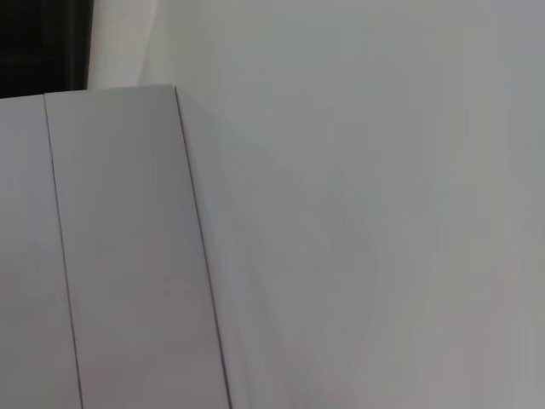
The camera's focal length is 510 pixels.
From the lens, the spot at x=232, y=240 is about 1.29 m away.
The vector from the spot at x=287, y=106 to the spot at x=187, y=189 has a length of 0.82 m.
Measured from the camera, the closer of the spot at x=339, y=256 and the spot at x=371, y=150 is the spot at x=371, y=150.
The camera is separated from the spot at x=287, y=106 by 0.88 m.
In camera coordinates, the spot at x=484, y=178 has a depth of 0.50 m.
The 3D distance between the spot at x=339, y=256 and the spot at x=371, y=150 comes to 0.20 m.
Seen from the camera, the spot at x=187, y=189 lies at a depth of 1.63 m.
